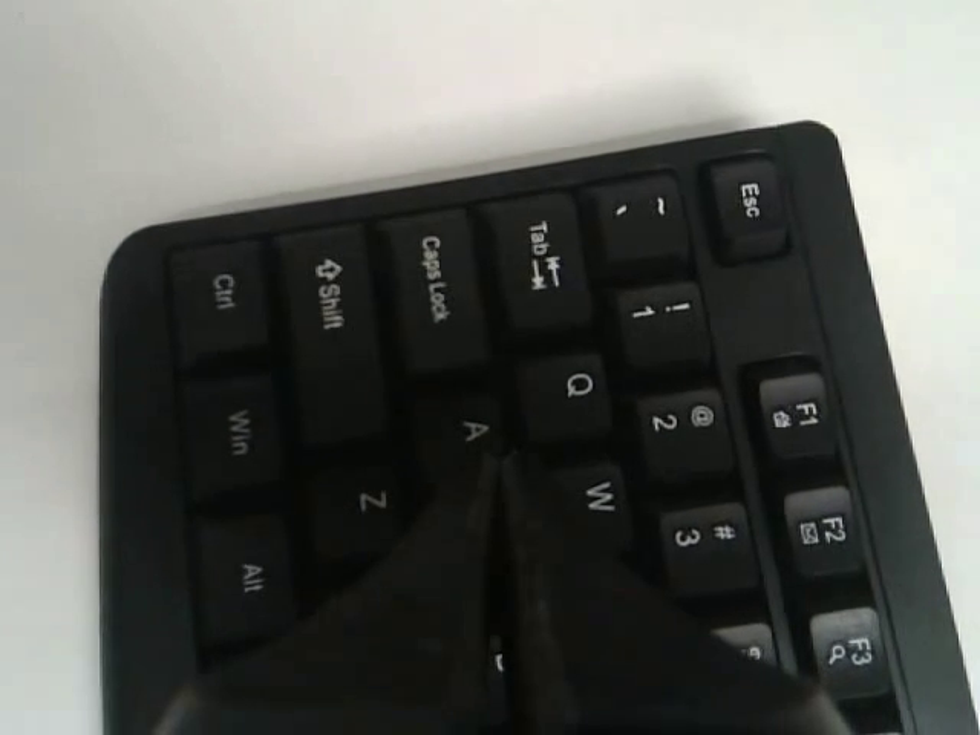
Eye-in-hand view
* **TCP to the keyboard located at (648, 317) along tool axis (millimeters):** 22
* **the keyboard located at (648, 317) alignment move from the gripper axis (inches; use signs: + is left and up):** [-1.0, 1.2]
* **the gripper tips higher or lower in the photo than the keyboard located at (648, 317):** lower
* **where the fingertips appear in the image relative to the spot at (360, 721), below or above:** above
